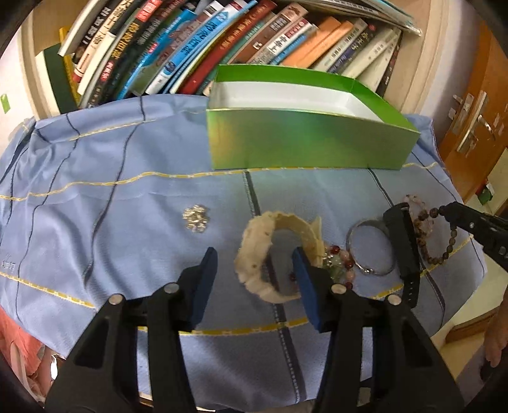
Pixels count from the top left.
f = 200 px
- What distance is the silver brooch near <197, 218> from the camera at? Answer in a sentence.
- The silver brooch near <197, 218> has a depth from the camera of 16.7 cm.
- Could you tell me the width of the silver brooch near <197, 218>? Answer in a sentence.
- The breadth of the silver brooch near <197, 218> is about 2.5 cm.
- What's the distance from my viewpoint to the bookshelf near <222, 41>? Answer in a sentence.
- The estimated depth of the bookshelf near <222, 41> from the camera is 24.6 cm.
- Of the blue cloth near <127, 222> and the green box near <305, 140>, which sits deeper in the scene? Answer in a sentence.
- Looking at the blue cloth near <127, 222> and the green box near <305, 140>, the one further back is the green box.
